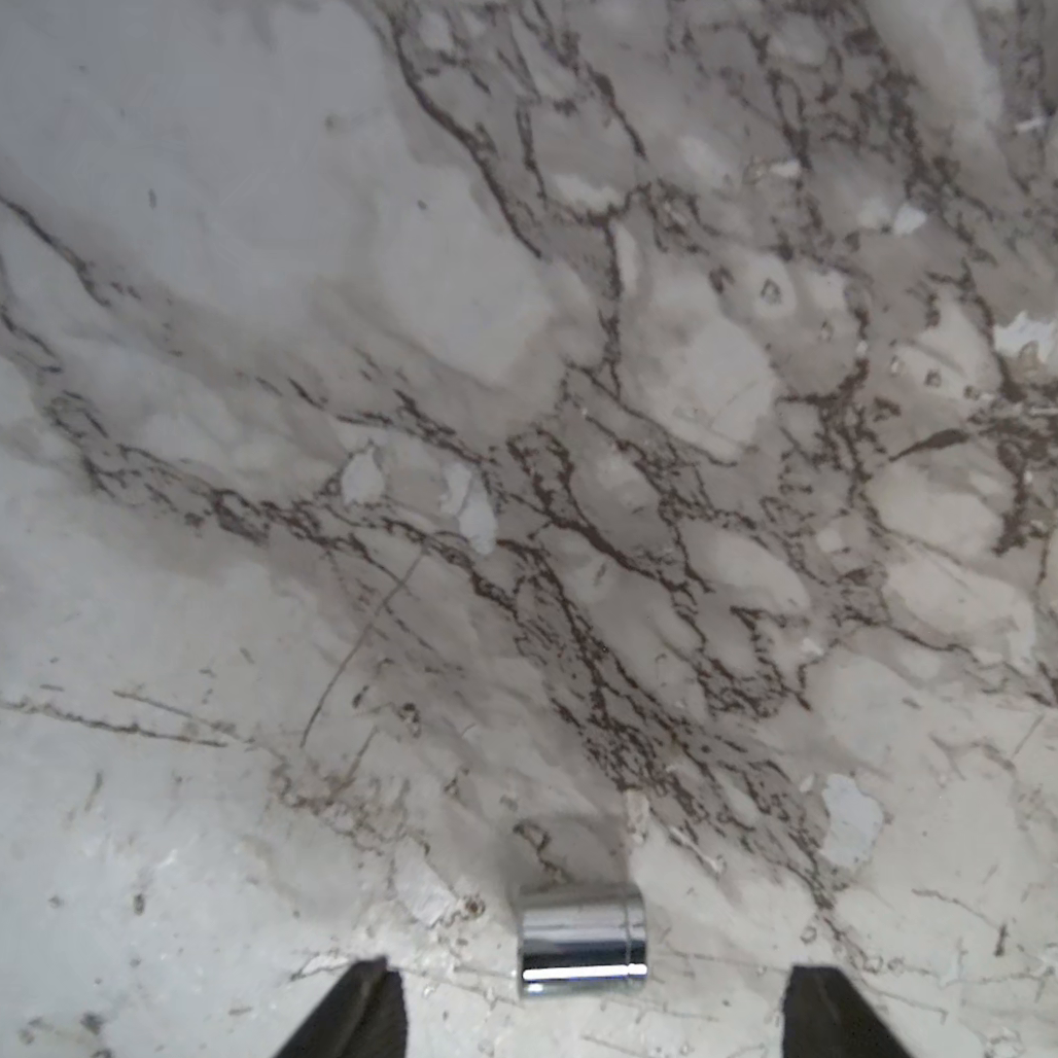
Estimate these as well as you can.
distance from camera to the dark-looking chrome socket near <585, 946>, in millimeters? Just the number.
112
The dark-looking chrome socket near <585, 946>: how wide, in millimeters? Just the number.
20
